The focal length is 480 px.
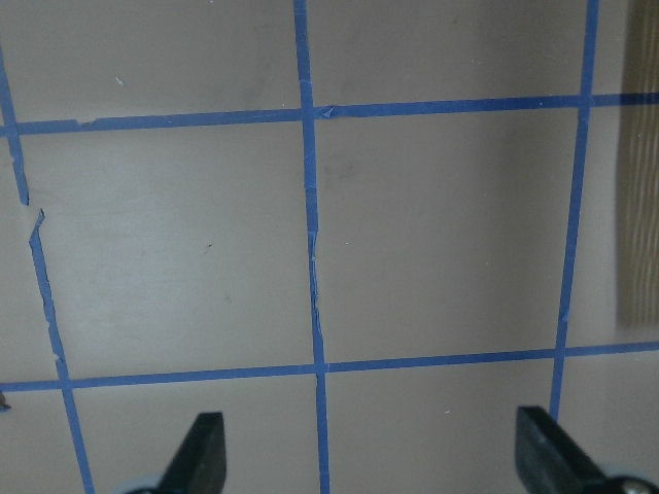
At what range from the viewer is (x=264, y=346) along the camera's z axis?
18.17 inches

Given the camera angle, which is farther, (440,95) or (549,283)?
(549,283)

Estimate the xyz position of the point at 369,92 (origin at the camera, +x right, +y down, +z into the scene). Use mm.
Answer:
(31, -130, 401)

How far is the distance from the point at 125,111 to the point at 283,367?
10.69 inches

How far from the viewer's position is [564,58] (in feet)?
1.315

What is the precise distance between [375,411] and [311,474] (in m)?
0.101

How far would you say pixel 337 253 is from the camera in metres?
0.439

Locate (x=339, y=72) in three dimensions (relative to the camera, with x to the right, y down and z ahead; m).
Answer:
(0.006, -0.144, 0.396)

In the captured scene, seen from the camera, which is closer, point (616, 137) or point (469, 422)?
point (616, 137)

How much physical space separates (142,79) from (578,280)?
0.430 meters

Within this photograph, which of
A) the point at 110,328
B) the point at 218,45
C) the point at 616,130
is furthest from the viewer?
the point at 110,328

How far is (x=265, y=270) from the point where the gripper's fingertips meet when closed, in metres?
0.292

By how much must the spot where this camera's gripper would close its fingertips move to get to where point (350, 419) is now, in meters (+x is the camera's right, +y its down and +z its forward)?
(0.008, 0.119, 0.329)

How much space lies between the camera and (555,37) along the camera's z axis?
396 millimetres

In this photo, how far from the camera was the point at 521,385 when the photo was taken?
0.488 meters

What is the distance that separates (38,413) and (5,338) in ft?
0.275

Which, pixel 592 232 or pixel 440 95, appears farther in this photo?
pixel 592 232

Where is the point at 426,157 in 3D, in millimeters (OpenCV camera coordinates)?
(83, -78, 419)

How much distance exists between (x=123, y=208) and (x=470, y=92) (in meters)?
0.315

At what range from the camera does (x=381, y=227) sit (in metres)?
0.434

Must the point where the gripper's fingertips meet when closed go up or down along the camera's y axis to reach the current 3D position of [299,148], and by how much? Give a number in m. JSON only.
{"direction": "up", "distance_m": 0.142}

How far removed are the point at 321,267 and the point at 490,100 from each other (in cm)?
20.6

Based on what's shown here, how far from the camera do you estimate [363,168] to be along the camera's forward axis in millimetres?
419

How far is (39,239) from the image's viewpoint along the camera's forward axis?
421 millimetres

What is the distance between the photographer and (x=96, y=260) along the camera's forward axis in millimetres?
429

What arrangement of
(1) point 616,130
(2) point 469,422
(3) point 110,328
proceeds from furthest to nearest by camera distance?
(2) point 469,422
(3) point 110,328
(1) point 616,130

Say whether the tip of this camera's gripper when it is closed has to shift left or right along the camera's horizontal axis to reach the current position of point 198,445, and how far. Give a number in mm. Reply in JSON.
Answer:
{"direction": "left", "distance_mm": 46}
